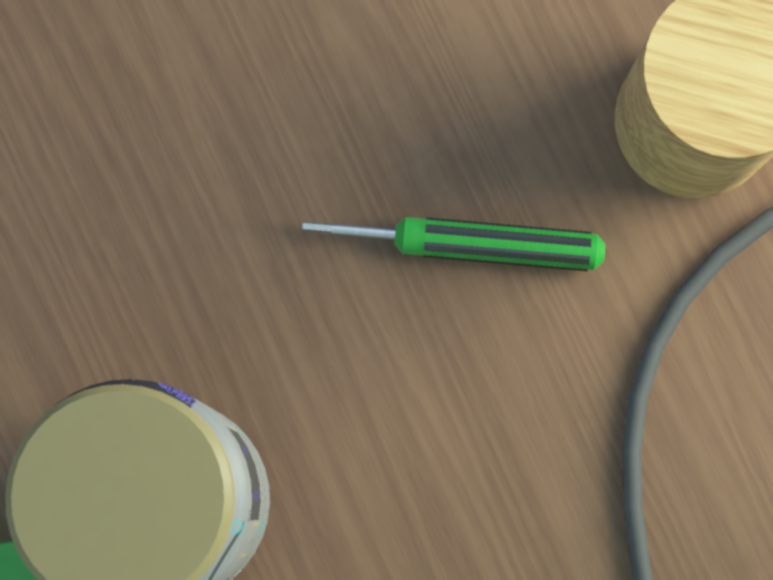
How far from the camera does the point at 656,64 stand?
61.1cm

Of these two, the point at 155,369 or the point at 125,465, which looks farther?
the point at 155,369

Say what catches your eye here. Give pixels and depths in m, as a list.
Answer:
- screwdriver [483,242]: 0.674 m

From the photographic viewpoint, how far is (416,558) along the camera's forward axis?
2.214ft

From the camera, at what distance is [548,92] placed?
0.69 metres

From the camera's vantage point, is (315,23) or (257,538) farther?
(315,23)

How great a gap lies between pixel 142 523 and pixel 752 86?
0.23 m

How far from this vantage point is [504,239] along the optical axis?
67.4 cm

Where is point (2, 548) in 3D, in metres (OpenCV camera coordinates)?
(-0.121, 0.082, 0.637)

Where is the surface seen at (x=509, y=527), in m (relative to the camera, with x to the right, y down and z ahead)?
(0.041, 0.080, 0.676)

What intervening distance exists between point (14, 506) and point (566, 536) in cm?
21.1

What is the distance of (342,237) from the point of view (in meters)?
0.69

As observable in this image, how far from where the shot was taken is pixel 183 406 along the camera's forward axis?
1.790 feet

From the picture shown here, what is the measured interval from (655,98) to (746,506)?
152 millimetres

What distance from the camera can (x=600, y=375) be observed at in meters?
0.68

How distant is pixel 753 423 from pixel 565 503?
6.9 centimetres

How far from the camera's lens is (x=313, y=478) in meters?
0.68
